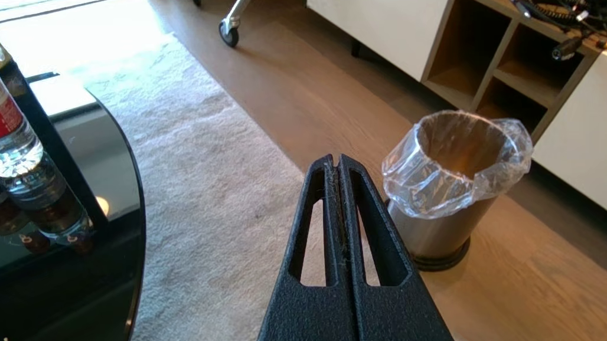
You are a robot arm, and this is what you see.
How far is the bin at (x=453, y=189) from me, looking through this camera (centimeters)? Answer in JSON.
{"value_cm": 65.7}

Which of these is closer to the viewer: the point at (x=3, y=201) or the point at (x=426, y=102)? Answer in JSON.
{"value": "point at (x=3, y=201)"}

Which sits in front relative to the camera, the point at (x=7, y=210) or the point at (x=206, y=102)? Answer in JSON.
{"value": "point at (x=7, y=210)"}

For this image, determine the depth of the point at (x=540, y=219). Report lengths in centimeters. Answer in JSON.
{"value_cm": 100.9}

the camera and the point at (x=316, y=20) more than 90 centimetres apart? Answer in JSON.
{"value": true}

In this image, is the point at (x=519, y=183) over 44 centimetres away from the camera? Answer in JSON.
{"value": true}

Next, the distance between the point at (x=7, y=210) and the bin at (x=453, y=189). Report lengths in centimeters. Answer in JSON.
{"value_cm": 63.5}

Estimate the real-world distance between the point at (x=3, y=201) and the point at (x=426, y=102). Report lengths in centimeters. Answer in JSON.
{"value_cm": 120.0}

